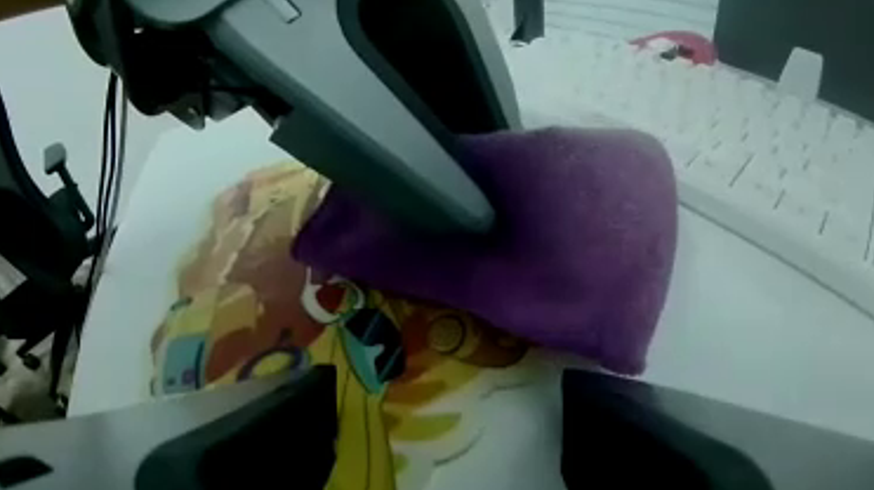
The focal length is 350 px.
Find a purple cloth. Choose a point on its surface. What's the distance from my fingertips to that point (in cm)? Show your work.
Where the fingertips would meet: at (413, 363), depth ~ 10.7 cm
Purple cloth: at (575, 260), depth ~ 11.5 cm
Forward = object depth - fingertip depth = 11.5 - 10.7 = 0.8 cm
Right of the fingertips ~ 5.5 cm
Down from the fingertips ~ -3.1 cm
Distance = sqrt(forward**2 + right**2 + down**2) = sqrt(0.8**2 + 5.5**2 + (-3.1)**2) = 6.4 cm
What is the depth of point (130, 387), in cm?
11.1
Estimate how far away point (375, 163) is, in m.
0.11
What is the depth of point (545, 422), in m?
0.10
